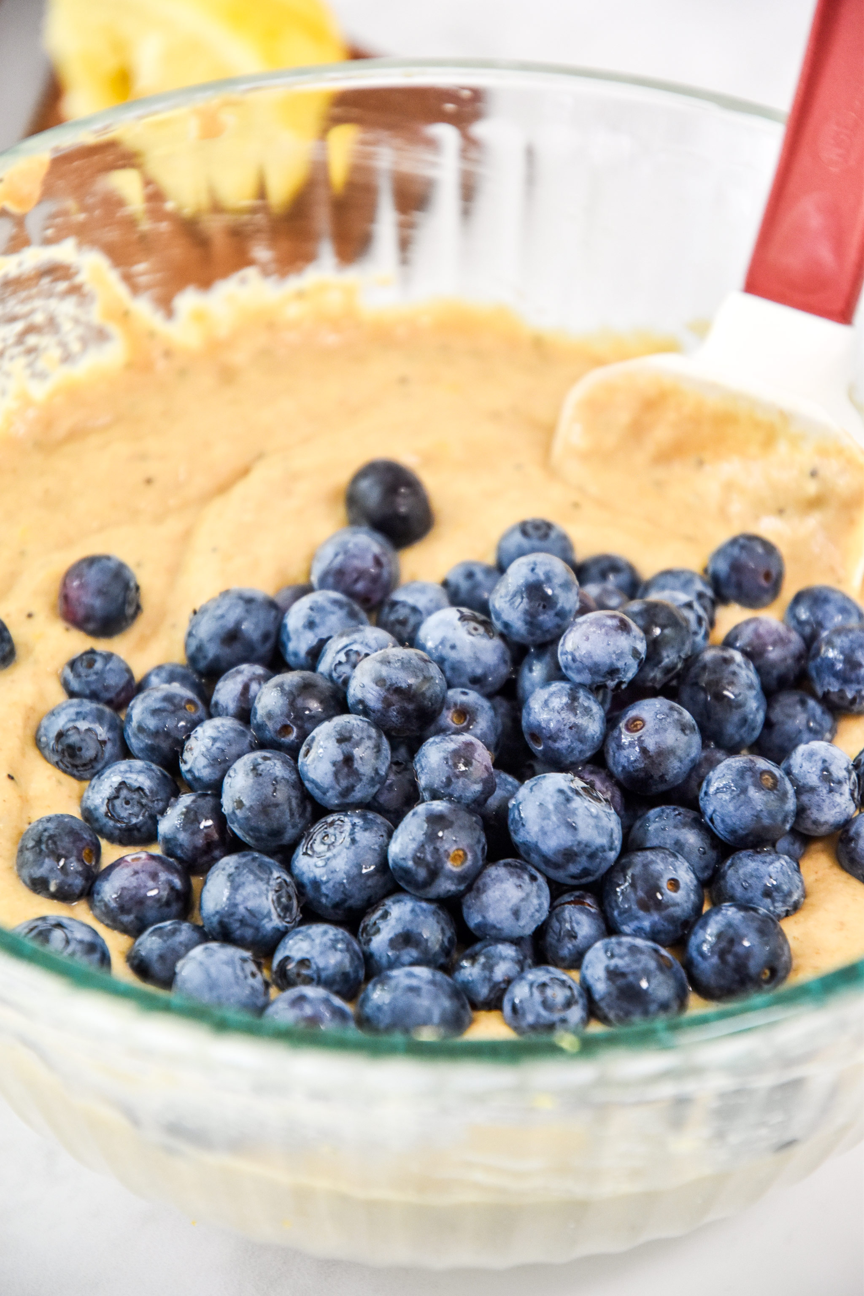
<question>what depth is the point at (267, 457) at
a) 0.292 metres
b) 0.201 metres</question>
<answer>a) 0.292 metres</answer>
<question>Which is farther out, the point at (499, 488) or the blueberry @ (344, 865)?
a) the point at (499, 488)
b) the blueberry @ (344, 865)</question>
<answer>a) the point at (499, 488)</answer>
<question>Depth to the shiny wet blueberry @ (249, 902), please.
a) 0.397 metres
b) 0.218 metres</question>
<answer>b) 0.218 metres</answer>
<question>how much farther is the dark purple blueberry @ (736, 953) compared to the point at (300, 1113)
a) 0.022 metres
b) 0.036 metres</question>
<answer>b) 0.036 metres</answer>
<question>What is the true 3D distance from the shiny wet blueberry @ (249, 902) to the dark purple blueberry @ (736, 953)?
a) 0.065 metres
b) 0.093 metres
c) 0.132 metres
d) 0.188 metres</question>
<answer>a) 0.065 metres</answer>
